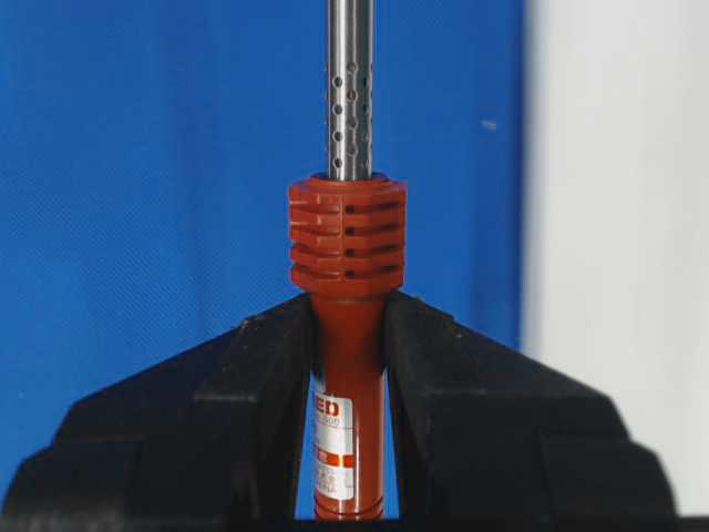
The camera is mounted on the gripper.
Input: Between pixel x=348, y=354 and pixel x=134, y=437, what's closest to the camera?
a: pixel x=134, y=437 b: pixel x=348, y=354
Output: a
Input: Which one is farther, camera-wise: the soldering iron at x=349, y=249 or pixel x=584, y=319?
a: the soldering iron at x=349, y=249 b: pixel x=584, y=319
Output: b
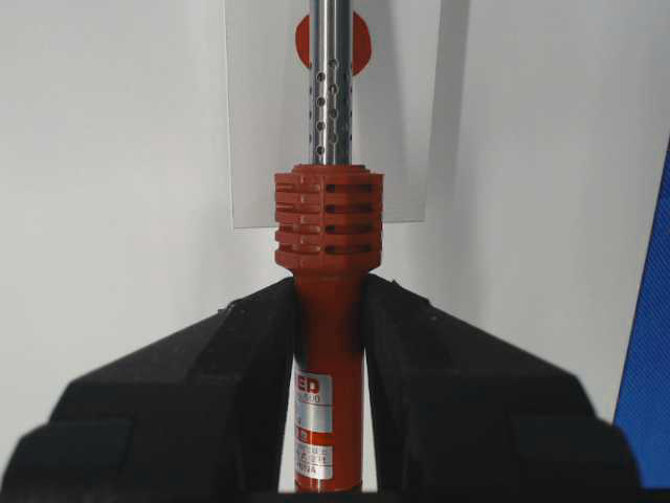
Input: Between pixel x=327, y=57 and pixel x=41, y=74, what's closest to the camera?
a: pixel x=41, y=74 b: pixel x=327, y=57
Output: b
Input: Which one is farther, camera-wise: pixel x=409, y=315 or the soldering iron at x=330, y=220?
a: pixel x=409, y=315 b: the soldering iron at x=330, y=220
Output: b
